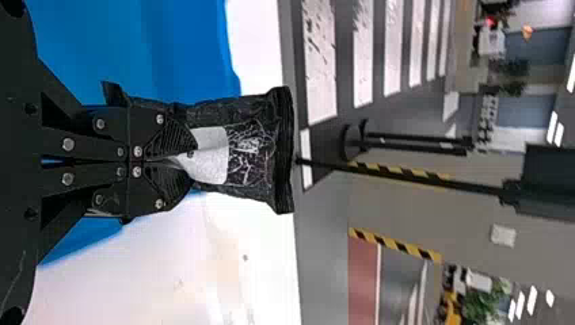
Of the surface at (71,83) and the surface at (393,114), the camera is closer to the surface at (71,83).
Comparing the surface at (514,243) and the surface at (534,190), the more distant object is the surface at (514,243).
Of the surface at (303,95) and the surface at (258,104), the one farther from the camera is the surface at (303,95).
As the crow flies, the surface at (393,114) to the surface at (258,104) is 3.53 meters.
